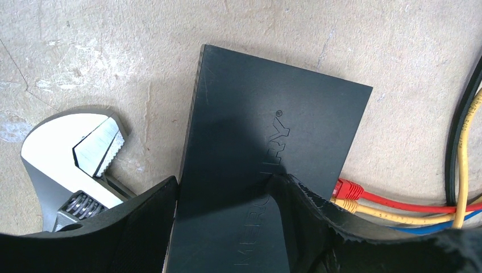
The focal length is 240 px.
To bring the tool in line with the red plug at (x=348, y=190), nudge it right.
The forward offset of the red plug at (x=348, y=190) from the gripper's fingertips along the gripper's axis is 0.9 centimeters.
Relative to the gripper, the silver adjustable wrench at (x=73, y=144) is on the left.
